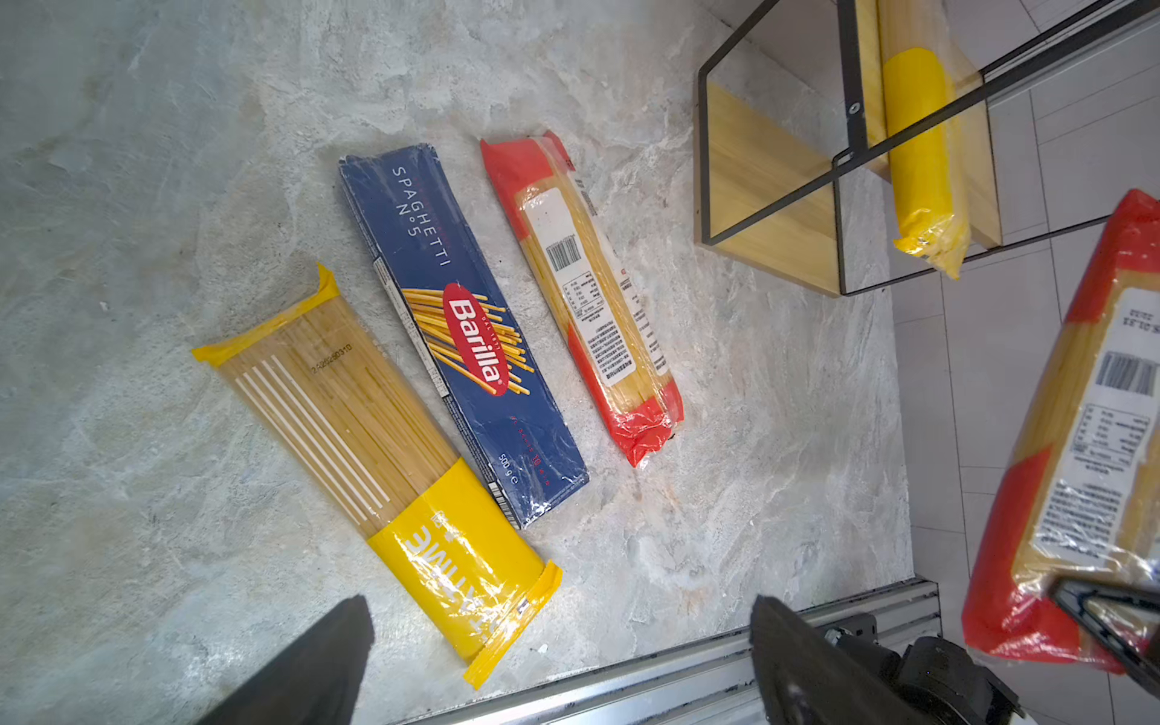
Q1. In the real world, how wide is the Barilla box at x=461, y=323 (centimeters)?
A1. 7.5

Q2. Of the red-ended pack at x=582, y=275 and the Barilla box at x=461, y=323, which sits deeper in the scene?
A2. red-ended pack

